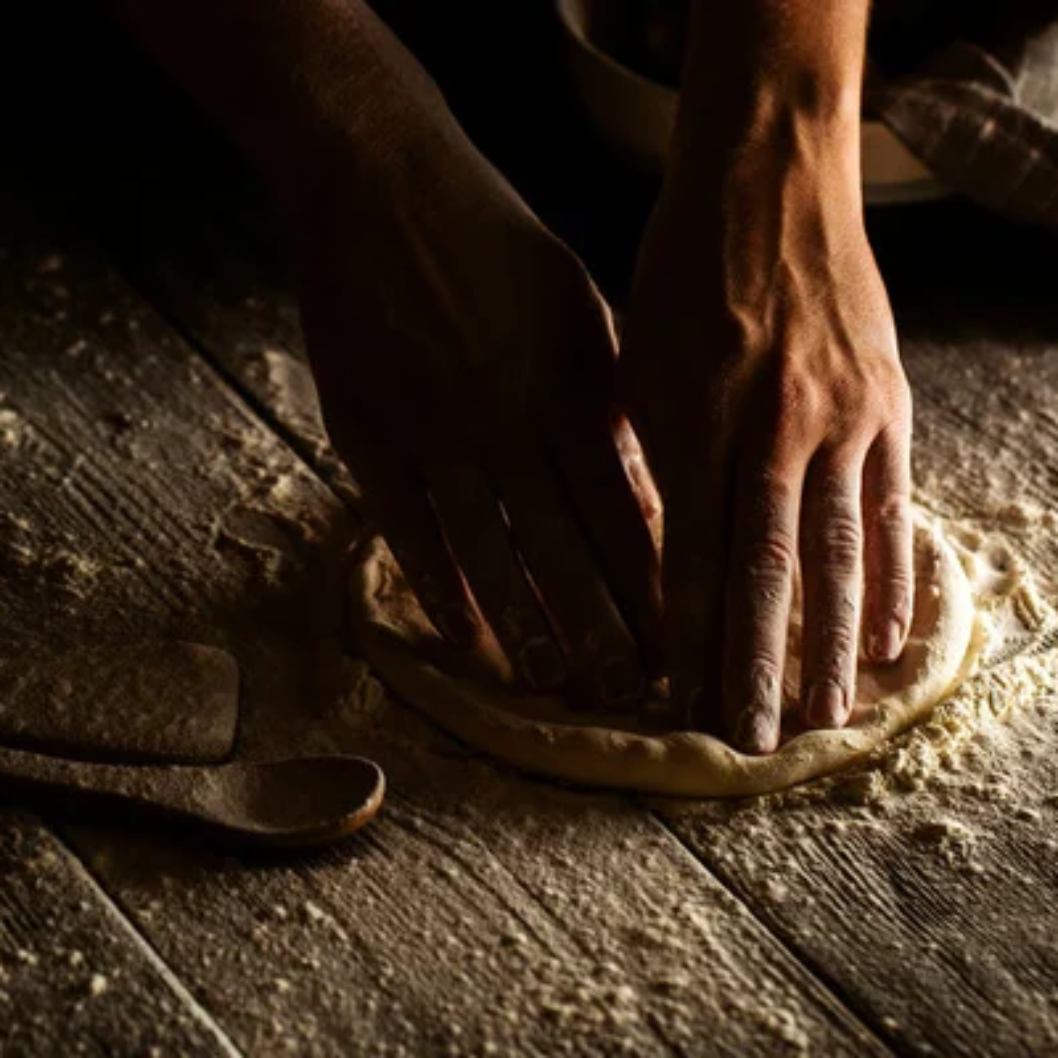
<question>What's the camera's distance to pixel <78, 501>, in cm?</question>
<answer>Roughly 98.4 cm from the viewpoint.</answer>
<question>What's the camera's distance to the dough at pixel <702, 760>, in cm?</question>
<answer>Roughly 86.3 cm from the viewpoint.</answer>
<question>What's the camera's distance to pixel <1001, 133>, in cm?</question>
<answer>Roughly 105.4 cm from the viewpoint.</answer>
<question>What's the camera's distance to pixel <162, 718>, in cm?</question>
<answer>Roughly 87.8 cm from the viewpoint.</answer>
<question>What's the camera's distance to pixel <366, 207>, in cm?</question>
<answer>Roughly 91.8 cm from the viewpoint.</answer>
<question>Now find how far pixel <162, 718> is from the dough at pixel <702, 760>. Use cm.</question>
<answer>Estimated: 15.9 cm.</answer>
